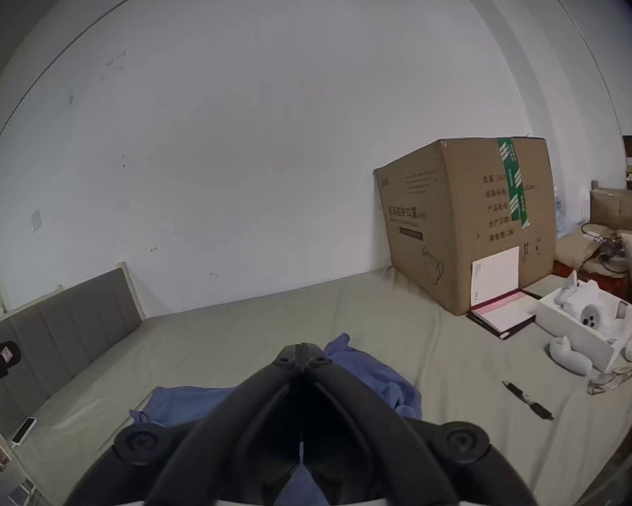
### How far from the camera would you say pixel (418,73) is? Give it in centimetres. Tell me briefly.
Pixel (418,73) is at a depth of 97.2 cm.

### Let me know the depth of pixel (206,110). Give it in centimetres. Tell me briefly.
The picture puts pixel (206,110) at a depth of 97.4 cm.

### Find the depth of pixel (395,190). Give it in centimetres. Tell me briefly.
The range from the camera to pixel (395,190) is 90.8 cm.

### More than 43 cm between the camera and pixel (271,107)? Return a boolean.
true

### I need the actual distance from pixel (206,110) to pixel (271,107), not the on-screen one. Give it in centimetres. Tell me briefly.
Pixel (206,110) and pixel (271,107) sit about 35.3 cm from each other.

